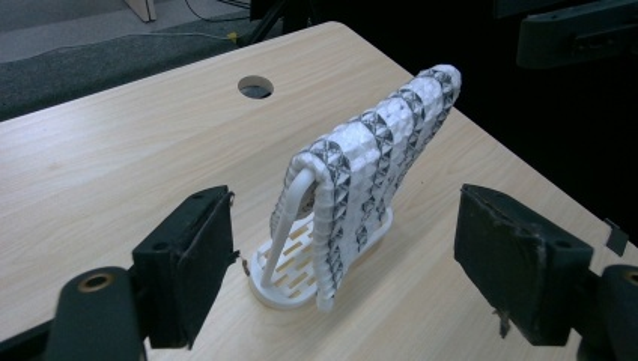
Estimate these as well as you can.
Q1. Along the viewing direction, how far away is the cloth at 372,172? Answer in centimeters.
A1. 17.0 centimeters.

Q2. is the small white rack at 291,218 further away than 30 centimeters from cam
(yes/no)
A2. No.

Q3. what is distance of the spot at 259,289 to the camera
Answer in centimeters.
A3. 27.4 centimeters.

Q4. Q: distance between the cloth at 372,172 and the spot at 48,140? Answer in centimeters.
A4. 35.7 centimeters.

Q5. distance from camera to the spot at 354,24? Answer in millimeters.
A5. 1341 millimeters.

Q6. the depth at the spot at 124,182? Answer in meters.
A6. 0.330 meters.

